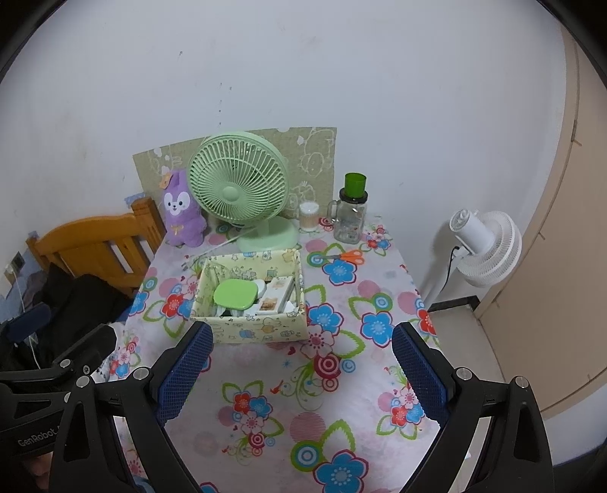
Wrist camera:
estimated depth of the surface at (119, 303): 78.6 centimeters
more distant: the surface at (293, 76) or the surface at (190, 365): The surface at (293, 76)
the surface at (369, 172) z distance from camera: 64.3 centimeters
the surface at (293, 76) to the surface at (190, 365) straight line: 60.8 centimeters
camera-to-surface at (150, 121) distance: 45.9 centimeters
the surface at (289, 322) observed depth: 37.2 centimeters
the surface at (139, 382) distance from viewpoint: 6.2 centimeters
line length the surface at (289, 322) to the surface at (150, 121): 63.3 centimeters
